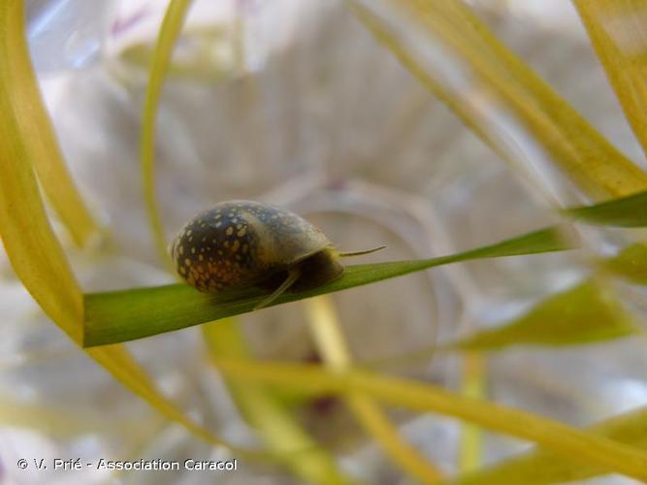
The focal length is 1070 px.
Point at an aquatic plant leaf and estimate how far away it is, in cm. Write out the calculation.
Pixel: (204, 308)
Edges: (87, 324), (568, 242)
Apparent size = √((568 − 87)² + (324 − 242)²) = 488 px
Physical size ≈ 2.4 cm
Distance from the camera = focal length × physical size / apparent size = 1070 × 2.4 / 488 = 5.3 cm
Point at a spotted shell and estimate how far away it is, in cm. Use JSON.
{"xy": [252, 249], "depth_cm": 5.4}
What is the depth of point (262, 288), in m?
0.054
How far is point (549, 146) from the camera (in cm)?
5.4
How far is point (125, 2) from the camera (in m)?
0.072
